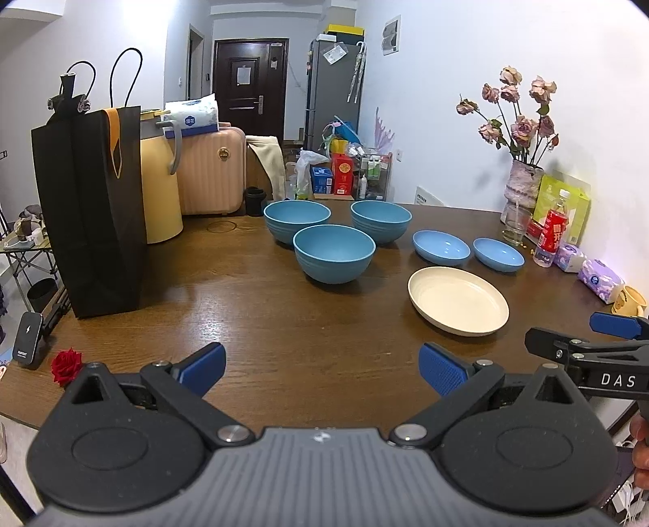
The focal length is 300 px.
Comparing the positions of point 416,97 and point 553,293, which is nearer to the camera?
point 553,293

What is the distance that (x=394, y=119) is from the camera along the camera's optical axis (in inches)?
84.68

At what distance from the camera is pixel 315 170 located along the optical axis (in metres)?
2.338

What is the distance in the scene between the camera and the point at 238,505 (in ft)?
0.125

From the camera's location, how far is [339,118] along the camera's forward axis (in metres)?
3.035

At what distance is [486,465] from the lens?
44 millimetres

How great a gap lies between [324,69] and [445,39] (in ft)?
5.833

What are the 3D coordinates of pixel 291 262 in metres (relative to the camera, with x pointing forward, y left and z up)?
(0.617, 0.065, 0.016)

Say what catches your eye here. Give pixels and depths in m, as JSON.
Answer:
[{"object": "table", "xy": [243, 324], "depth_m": 0.449}]

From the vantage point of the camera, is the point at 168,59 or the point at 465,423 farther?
the point at 168,59

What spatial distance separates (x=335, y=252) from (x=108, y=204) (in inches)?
16.87

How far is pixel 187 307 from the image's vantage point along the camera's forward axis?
1.546 feet

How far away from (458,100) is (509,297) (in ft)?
4.140

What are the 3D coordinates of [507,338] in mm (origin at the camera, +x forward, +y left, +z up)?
(450, -319, -117)

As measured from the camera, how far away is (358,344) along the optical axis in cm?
43.2

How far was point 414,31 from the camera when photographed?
5.211 ft

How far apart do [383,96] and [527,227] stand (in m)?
2.085

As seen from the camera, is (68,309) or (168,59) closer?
(68,309)
